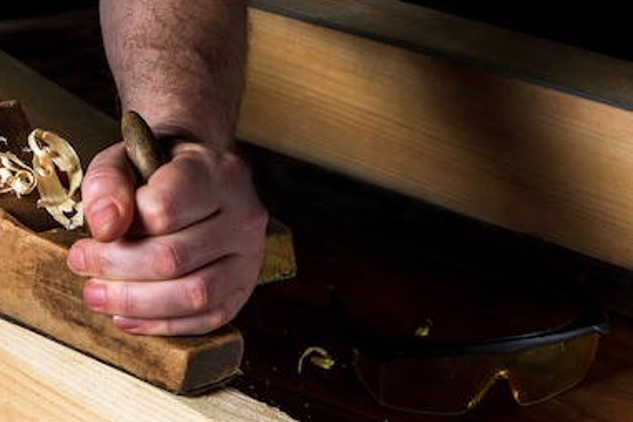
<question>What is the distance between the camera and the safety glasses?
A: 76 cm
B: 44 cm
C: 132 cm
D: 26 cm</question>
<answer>C: 132 cm</answer>
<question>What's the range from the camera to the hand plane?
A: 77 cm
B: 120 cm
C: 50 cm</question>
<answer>B: 120 cm</answer>
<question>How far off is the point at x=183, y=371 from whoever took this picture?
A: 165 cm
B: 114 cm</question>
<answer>B: 114 cm</answer>
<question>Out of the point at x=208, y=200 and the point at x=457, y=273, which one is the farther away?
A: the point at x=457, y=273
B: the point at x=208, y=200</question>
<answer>A: the point at x=457, y=273</answer>
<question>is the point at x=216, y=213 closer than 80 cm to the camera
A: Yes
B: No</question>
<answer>B: No</answer>
